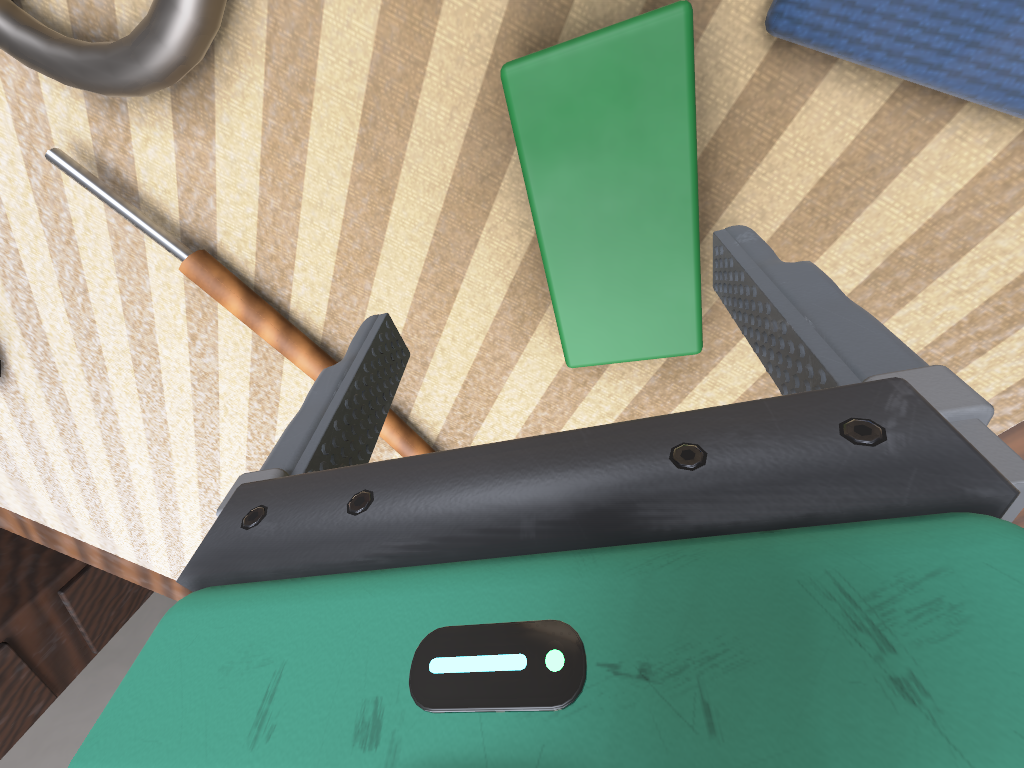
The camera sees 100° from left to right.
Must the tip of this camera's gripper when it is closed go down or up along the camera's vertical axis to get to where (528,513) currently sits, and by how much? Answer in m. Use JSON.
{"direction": "down", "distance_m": 0.047}

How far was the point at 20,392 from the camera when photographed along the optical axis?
1.472 feet

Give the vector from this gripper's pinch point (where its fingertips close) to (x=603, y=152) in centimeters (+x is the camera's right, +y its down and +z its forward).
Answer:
(2.8, -7.0, 3.4)

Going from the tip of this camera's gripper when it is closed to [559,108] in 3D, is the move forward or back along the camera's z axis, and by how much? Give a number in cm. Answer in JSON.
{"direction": "forward", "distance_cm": 2.8}

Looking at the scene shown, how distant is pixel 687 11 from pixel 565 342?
0.145 m

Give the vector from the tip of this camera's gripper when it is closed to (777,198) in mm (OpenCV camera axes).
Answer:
(120, -62, 61)

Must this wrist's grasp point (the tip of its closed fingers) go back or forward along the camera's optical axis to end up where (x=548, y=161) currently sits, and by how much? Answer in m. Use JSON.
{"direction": "forward", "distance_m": 0.041}

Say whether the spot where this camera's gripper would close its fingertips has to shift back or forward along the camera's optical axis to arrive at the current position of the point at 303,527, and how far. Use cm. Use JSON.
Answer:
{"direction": "back", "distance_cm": 8.1}

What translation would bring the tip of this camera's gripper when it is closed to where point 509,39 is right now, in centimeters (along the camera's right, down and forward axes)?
(-1.2, -12.9, 4.7)

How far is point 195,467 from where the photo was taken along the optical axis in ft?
1.514

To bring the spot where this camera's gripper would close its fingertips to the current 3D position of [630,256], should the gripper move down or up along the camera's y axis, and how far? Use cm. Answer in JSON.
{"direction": "up", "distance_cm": 3.2}

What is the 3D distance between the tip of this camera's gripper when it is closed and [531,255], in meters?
0.112

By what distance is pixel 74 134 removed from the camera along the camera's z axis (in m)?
0.268

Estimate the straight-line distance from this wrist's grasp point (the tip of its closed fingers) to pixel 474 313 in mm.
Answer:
138

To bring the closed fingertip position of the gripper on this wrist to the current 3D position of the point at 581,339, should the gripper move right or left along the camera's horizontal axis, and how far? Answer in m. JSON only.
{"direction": "right", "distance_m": 0.028}

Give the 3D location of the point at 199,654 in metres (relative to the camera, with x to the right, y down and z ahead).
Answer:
(-0.041, 0.035, 0.056)

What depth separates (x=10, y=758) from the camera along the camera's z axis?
1445 mm

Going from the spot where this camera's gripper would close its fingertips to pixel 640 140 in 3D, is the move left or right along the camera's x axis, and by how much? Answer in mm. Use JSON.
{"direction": "right", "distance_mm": 43}

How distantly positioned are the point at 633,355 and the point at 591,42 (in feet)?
0.463

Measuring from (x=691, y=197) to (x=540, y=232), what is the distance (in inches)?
2.70
